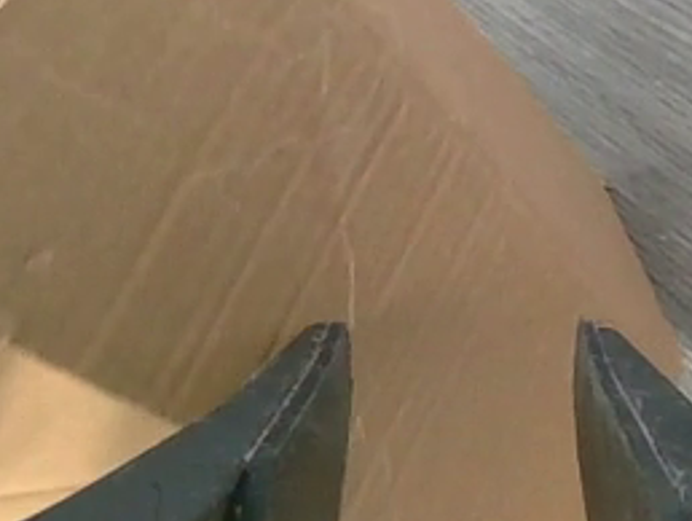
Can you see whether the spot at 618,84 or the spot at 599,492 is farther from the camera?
the spot at 618,84
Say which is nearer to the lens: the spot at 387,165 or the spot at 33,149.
the spot at 33,149
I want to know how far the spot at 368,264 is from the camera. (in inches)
6.3 inches
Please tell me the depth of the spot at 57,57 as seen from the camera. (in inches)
4.8 inches
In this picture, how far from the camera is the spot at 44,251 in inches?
4.9 inches
